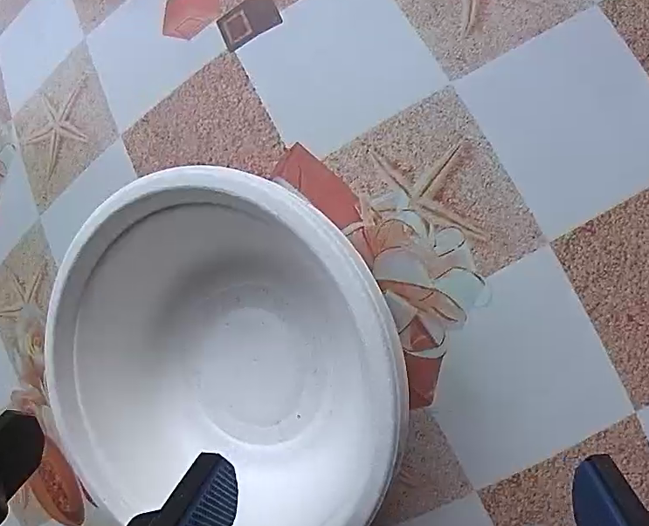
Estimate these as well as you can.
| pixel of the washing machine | Washing machine not found. |
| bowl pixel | column 223, row 332 |
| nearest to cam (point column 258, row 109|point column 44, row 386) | Point column 258, row 109. |
